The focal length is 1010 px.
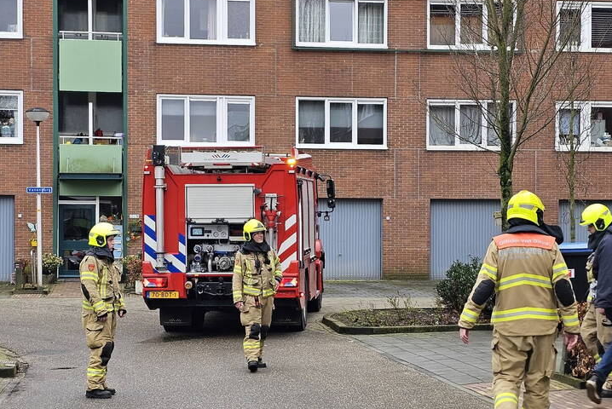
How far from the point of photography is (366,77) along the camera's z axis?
1115 inches

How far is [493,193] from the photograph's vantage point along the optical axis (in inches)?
1129

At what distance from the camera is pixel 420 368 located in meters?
12.1

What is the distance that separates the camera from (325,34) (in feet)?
93.1

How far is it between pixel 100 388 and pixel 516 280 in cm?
485

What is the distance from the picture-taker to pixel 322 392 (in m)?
10.3

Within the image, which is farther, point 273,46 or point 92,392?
point 273,46

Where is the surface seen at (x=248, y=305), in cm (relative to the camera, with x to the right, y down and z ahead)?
(-70, 122, 1218)

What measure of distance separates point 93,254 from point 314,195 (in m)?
7.85

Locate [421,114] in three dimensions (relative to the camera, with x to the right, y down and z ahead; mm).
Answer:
(3240, -2520, 28408)

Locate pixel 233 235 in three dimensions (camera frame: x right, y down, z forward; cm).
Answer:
(-112, 48, 1567)

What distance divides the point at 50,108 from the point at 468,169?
38.2 ft

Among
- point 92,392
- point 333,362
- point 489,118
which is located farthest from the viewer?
point 489,118

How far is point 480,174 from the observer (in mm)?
28657

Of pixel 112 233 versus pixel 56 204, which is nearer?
pixel 112 233

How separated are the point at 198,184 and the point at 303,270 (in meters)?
2.19

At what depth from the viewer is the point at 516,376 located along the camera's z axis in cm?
726

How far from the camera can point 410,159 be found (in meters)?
28.4

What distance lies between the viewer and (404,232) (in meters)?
28.4

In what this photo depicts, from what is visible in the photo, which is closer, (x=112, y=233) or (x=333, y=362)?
(x=112, y=233)

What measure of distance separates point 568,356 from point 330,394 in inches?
105

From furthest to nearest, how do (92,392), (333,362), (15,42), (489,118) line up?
(15,42)
(489,118)
(333,362)
(92,392)

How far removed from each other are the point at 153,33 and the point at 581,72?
11379 millimetres
